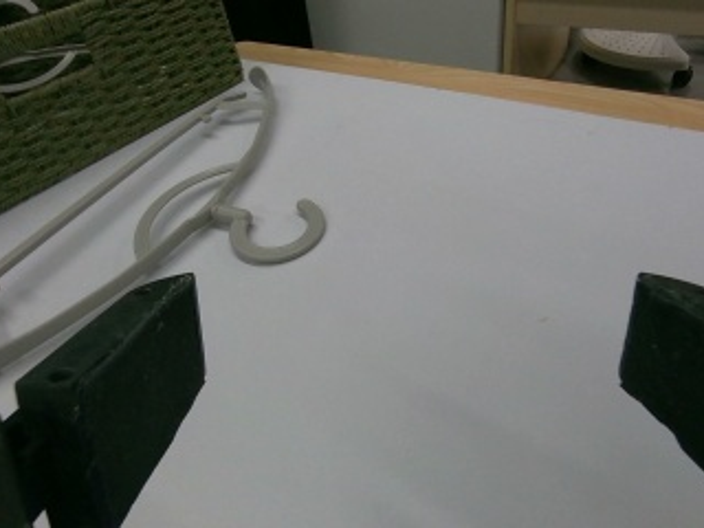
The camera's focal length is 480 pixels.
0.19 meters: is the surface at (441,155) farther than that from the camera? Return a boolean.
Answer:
true
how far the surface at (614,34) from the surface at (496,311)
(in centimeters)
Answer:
~175.1 centimeters
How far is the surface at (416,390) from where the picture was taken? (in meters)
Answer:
~0.221 meters
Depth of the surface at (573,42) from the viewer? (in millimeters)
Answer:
~1759 millimeters
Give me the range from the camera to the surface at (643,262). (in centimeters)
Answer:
~25.6 centimeters
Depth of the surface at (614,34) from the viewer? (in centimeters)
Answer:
~157.5 centimeters
